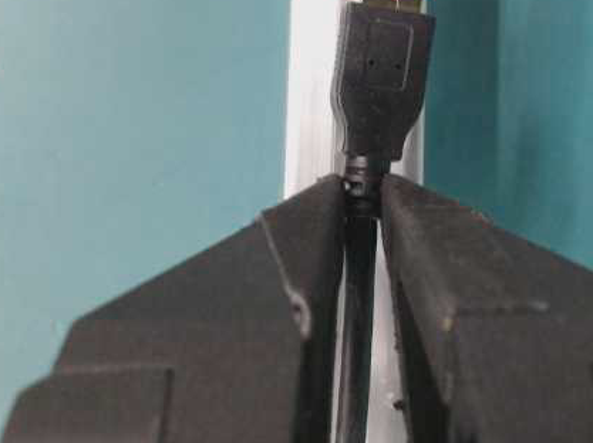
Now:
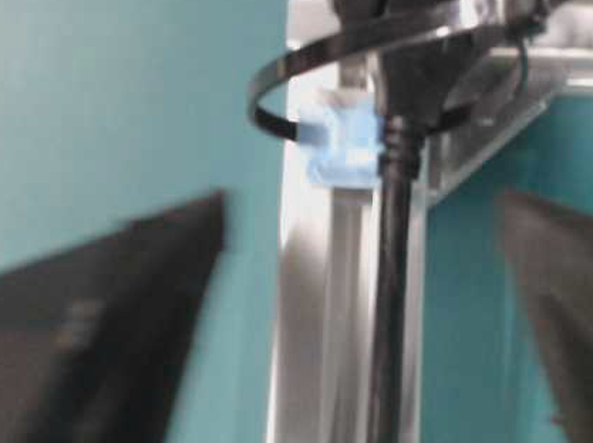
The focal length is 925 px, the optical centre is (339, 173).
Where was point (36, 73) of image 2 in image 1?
out of view
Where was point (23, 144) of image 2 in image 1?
out of view
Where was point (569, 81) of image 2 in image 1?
out of view
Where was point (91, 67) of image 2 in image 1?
out of view
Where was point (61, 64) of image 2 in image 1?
out of view
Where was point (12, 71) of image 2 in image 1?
out of view
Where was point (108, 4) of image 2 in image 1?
out of view
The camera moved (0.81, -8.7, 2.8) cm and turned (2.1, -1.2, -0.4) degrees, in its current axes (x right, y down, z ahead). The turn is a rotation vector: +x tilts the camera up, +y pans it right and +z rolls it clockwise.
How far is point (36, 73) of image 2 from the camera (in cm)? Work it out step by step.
Match in image 1: out of view, so can't triangulate
Depth by eye ≈ 22.2 cm
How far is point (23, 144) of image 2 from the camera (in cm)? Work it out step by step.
Match in image 1: out of view, so can't triangulate
Depth by eye ≈ 21.8 cm
